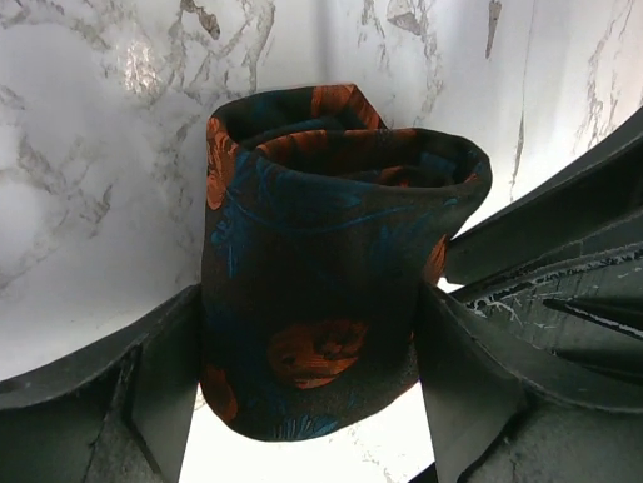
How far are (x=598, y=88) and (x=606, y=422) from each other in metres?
0.251

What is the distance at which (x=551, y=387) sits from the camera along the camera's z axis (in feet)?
0.244

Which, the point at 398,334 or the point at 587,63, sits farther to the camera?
the point at 587,63

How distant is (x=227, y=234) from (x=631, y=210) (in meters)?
0.122

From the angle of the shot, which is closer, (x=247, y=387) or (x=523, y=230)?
(x=247, y=387)

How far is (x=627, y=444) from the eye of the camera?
50 millimetres

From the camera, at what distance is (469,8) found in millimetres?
176

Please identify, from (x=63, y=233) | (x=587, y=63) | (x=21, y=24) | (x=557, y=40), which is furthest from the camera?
(x=587, y=63)

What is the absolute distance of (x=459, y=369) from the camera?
0.102 metres

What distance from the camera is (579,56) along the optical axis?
231mm

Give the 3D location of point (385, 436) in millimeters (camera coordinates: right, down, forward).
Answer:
(33, 100, 255)

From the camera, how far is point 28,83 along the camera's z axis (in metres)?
0.104

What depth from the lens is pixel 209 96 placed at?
130 millimetres

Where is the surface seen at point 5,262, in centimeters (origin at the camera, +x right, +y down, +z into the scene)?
(-7.5, 0.5, 11.5)

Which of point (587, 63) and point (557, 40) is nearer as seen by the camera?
point (557, 40)

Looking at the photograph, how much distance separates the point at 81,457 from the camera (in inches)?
2.70

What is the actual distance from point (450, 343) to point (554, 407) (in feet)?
0.149

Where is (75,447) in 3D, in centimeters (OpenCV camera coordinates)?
(-3.4, 2.8, 6.7)

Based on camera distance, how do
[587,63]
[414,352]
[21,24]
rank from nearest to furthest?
[21,24] → [414,352] → [587,63]

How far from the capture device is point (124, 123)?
11.9 cm

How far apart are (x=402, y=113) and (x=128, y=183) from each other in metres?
0.098

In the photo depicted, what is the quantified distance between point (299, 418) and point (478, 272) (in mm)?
84
